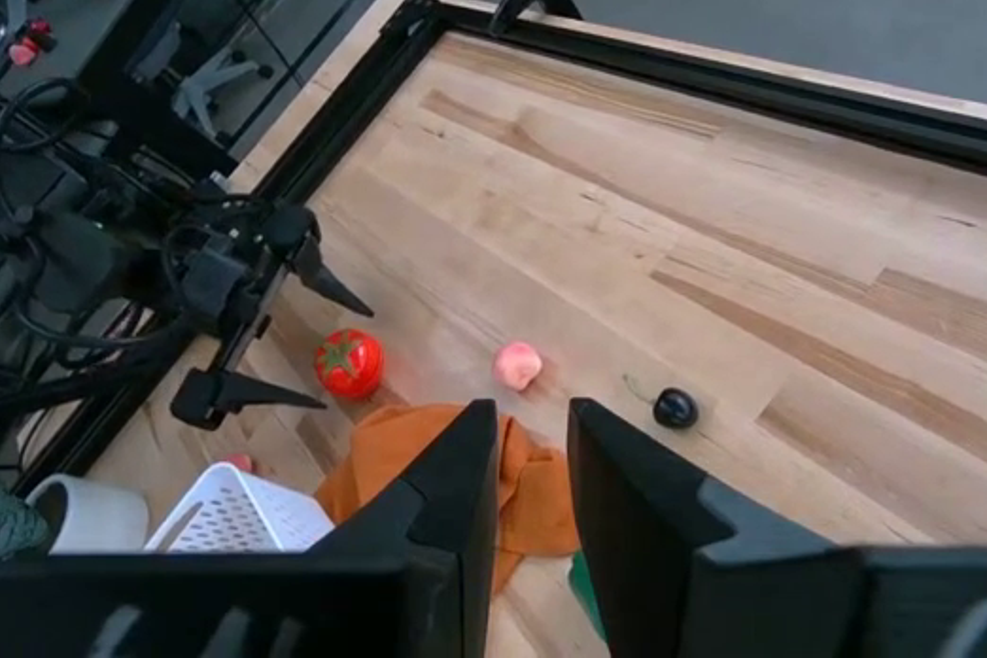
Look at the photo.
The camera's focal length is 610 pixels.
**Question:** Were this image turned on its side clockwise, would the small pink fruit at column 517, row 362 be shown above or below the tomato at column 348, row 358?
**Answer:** Below

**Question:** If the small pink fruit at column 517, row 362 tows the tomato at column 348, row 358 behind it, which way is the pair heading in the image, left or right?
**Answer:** Right

